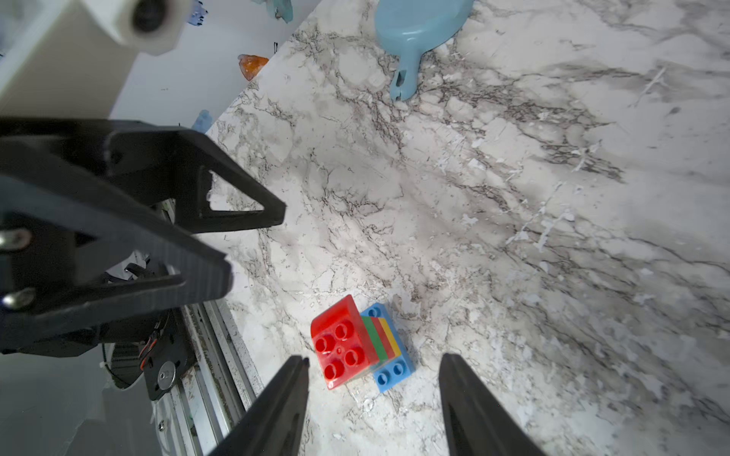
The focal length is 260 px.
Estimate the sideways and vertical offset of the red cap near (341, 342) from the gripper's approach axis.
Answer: Left by 18 millimetres, down by 49 millimetres.
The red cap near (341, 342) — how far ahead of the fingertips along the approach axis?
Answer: 55 millimetres.
